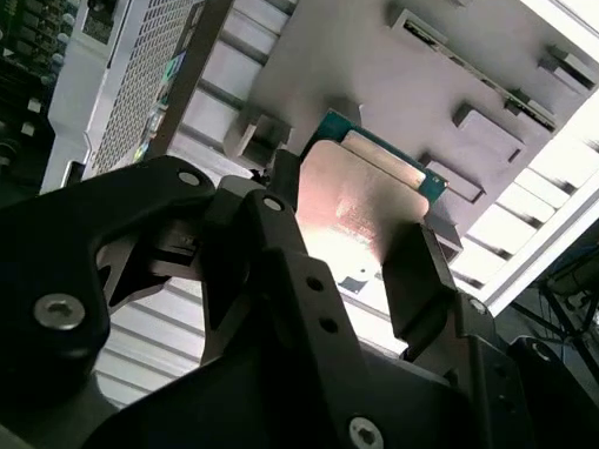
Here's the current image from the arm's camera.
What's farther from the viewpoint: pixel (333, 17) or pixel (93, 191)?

Pixel (333, 17).

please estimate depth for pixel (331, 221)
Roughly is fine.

Approx. 152 millimetres.

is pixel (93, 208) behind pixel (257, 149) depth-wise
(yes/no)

No.

